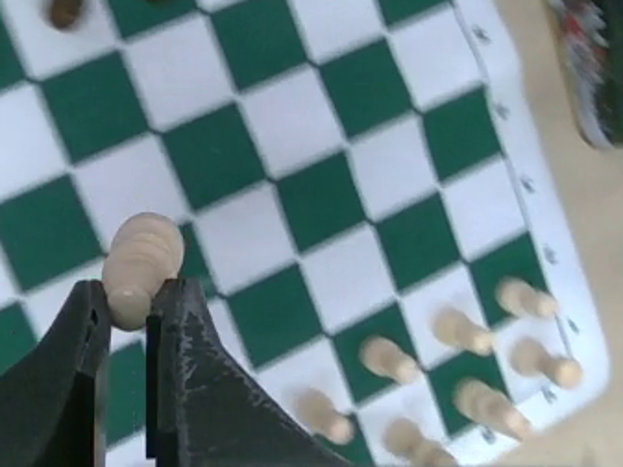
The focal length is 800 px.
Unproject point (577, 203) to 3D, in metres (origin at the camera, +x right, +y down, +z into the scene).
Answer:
(0.126, -0.015, 0.404)

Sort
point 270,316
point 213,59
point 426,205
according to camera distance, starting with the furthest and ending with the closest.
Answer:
point 426,205, point 270,316, point 213,59

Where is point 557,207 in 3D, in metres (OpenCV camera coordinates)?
(0.114, -0.013, 0.397)

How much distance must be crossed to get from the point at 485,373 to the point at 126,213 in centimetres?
18.7

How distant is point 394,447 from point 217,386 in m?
0.292

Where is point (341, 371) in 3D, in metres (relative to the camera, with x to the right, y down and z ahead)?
(0.011, 0.060, 0.359)

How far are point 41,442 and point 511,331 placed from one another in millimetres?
343

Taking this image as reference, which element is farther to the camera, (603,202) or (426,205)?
(603,202)

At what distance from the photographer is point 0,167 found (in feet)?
0.940

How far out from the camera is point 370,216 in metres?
0.356

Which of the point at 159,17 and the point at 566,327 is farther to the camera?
the point at 566,327

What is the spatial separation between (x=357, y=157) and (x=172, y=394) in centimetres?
26.4

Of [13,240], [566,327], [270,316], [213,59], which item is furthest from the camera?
[566,327]

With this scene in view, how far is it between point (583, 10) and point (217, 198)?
18.3 centimetres

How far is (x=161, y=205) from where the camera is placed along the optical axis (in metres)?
0.315

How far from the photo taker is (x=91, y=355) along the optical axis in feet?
0.340

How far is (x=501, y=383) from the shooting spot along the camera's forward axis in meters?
0.397

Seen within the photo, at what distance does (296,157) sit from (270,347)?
81 mm

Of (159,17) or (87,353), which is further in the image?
(159,17)

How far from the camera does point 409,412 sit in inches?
14.84

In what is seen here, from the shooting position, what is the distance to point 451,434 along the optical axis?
0.388 m

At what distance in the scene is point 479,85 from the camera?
370mm

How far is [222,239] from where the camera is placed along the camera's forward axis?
32.8 cm
